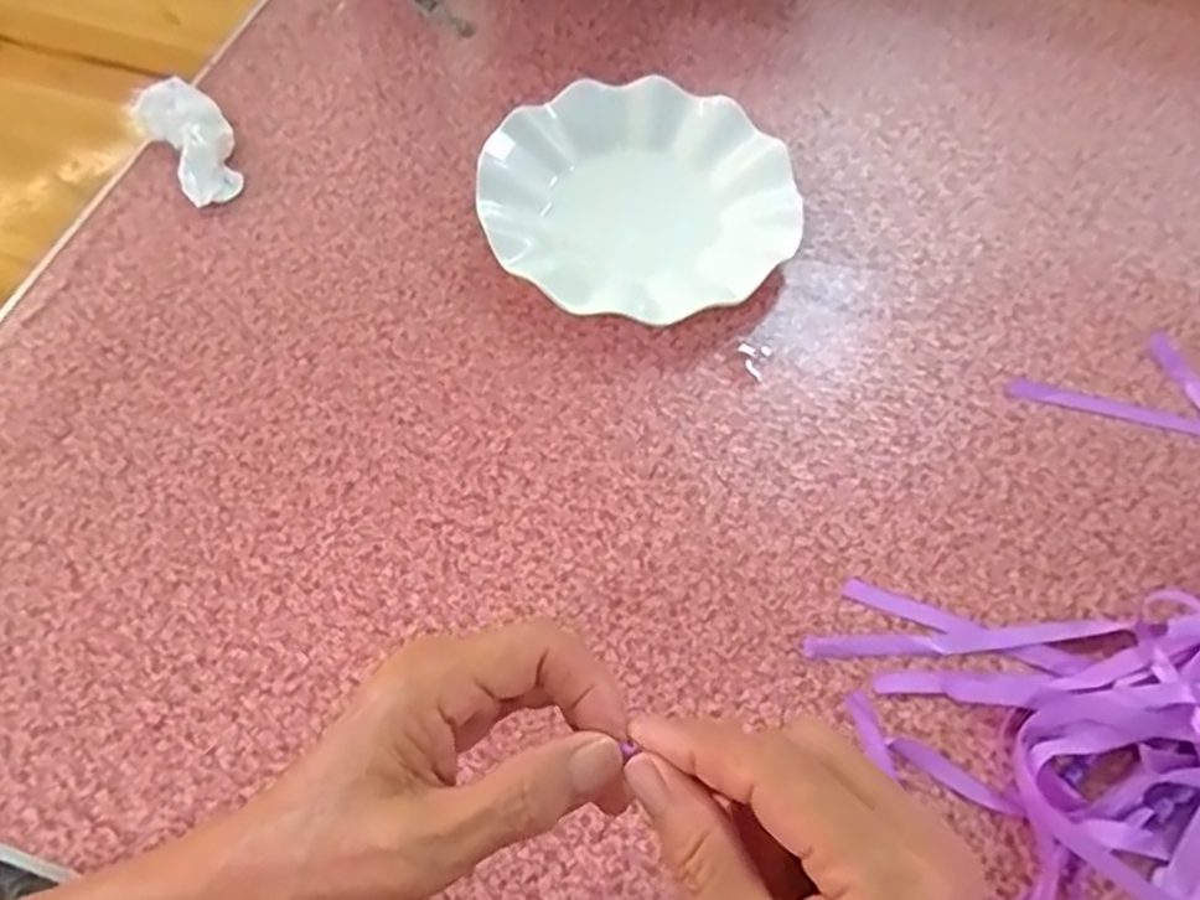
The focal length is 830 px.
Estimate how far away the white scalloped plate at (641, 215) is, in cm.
49.8
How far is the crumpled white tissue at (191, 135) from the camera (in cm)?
51.4
